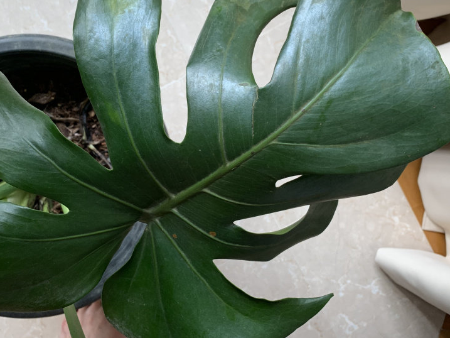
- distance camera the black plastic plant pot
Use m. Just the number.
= 0.688
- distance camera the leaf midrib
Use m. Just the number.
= 0.480
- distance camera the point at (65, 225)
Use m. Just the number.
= 0.493
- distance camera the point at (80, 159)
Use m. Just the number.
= 0.498
